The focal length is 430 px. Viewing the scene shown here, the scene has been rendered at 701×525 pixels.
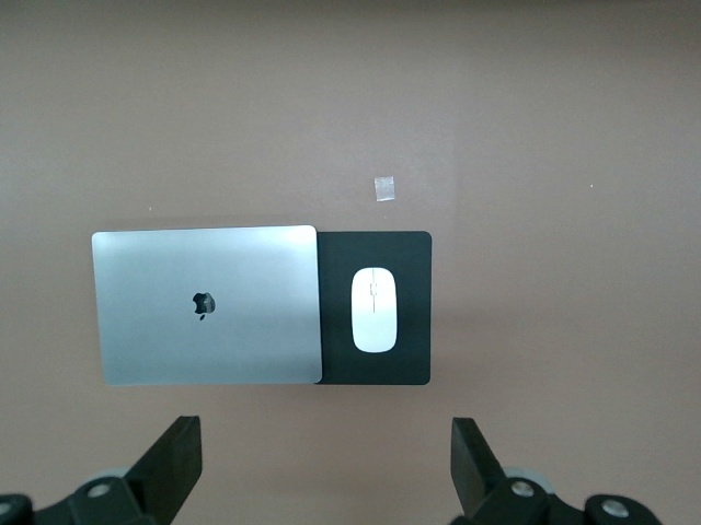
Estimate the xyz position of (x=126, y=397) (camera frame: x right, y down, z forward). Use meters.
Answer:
(-0.320, 0.184, 0.593)

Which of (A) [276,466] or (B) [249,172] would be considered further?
(A) [276,466]

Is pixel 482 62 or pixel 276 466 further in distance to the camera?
pixel 276 466

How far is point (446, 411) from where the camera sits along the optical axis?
1.889 ft

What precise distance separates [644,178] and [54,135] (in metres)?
0.775

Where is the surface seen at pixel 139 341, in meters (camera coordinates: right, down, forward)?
(-0.289, 0.101, 0.569)

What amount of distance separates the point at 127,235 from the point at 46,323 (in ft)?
0.593

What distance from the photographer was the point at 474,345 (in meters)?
0.565

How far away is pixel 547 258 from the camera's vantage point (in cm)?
55.1

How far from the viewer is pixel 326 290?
56.3 centimetres

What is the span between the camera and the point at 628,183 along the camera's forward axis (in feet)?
1.763

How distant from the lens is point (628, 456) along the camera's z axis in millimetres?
570

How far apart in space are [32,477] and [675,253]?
0.941 metres

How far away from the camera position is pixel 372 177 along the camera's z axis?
55.0 centimetres

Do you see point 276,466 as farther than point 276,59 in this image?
Yes

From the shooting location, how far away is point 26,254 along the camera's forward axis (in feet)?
1.903

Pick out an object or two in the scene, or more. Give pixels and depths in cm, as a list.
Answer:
- laptop (208, 306): 56.0 cm

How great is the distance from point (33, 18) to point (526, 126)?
0.652 metres
